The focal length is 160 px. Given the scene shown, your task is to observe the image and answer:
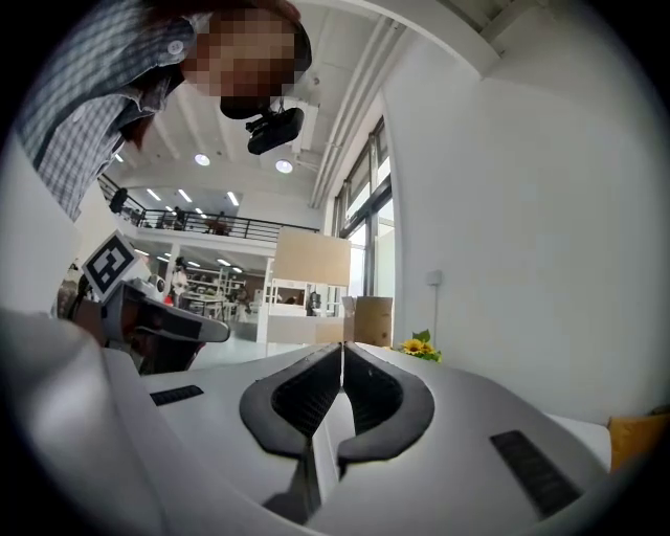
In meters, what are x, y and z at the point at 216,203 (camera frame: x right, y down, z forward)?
(-4.342, -2.141, 4.437)

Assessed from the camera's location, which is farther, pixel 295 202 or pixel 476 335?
pixel 295 202

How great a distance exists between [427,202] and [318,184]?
459.0 cm

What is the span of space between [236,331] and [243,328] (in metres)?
0.390

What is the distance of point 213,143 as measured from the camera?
3534 millimetres

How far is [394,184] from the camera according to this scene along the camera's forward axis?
1.353 metres

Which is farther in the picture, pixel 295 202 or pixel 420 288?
pixel 295 202

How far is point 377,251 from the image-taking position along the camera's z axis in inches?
89.24

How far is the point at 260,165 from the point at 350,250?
5130 millimetres

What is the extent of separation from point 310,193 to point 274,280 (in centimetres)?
456.5

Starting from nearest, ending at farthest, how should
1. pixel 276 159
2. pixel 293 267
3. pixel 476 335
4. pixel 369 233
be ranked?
pixel 476 335, pixel 293 267, pixel 369 233, pixel 276 159

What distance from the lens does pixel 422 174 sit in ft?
3.298

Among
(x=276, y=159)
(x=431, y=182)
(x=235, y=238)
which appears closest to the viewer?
(x=431, y=182)

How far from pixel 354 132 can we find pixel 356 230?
2179 millimetres

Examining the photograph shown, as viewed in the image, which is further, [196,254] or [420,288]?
[196,254]

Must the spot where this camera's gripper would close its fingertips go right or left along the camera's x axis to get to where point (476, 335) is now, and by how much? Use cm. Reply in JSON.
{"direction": "right", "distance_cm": 62.4}

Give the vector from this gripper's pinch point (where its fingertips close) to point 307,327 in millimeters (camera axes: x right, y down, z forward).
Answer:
(-395, 689, 1678)

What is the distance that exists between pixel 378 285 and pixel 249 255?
3.561m

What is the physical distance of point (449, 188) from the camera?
779 mm

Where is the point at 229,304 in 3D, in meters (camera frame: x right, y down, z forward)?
(-3.464, 1.220, 4.243)

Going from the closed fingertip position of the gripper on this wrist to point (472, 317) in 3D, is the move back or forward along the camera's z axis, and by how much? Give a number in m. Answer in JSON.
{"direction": "forward", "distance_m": 0.482}

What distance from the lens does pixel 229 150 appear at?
12.581ft

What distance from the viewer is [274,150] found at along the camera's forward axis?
4.101 m

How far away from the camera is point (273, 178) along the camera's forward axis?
493.9 cm

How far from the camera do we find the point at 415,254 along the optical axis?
1048mm

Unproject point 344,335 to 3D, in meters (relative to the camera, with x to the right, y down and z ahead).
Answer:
(0.034, 0.598, 1.268)

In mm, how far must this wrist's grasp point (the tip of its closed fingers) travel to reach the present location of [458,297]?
847
